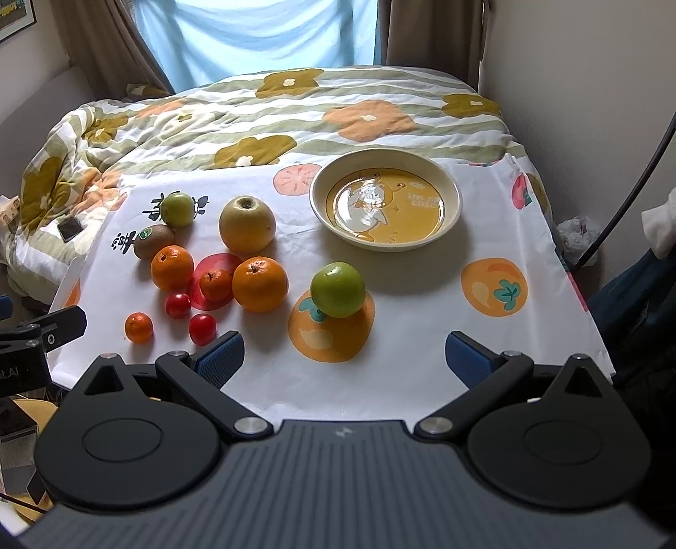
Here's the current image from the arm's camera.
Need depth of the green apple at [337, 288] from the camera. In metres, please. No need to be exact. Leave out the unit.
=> 0.30
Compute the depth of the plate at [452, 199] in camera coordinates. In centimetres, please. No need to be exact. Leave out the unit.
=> 39
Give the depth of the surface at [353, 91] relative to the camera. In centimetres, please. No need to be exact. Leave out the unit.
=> 104
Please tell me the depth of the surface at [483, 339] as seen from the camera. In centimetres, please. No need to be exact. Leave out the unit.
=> 30
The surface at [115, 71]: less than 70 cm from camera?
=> No
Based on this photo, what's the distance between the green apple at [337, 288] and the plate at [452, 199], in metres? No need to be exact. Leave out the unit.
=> 0.21
